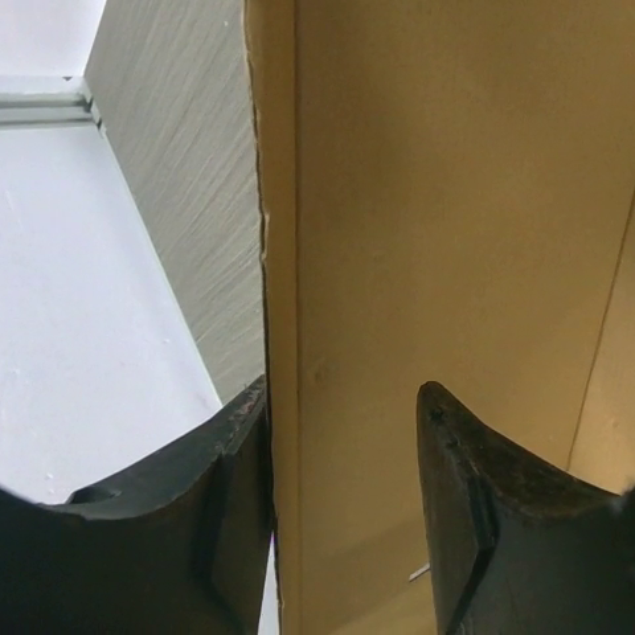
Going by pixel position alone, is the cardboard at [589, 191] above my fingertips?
Yes.
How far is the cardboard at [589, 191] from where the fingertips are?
Estimated at 5.8 inches.
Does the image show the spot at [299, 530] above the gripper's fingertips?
No.
